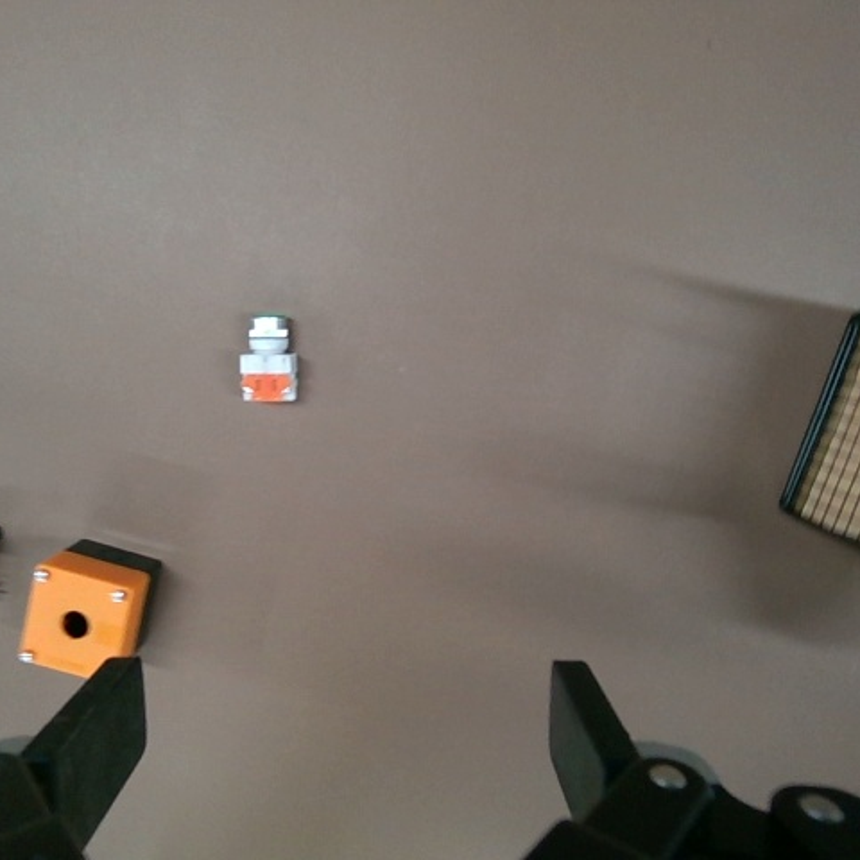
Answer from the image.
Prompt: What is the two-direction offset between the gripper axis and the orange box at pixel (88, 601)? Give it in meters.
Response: 0.209 metres to the left and 0.085 metres down

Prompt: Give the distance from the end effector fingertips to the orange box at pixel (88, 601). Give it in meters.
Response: 0.399 metres

